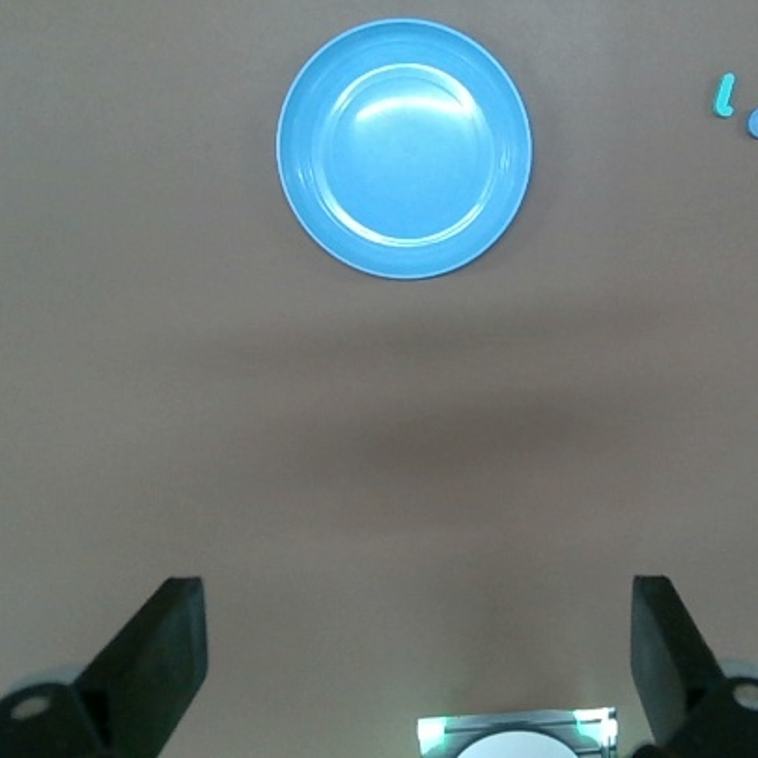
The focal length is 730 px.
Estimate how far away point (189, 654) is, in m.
0.142
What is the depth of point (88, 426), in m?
0.629
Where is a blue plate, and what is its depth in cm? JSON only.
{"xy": [406, 137], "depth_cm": 57.8}
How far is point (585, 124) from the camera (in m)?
0.586
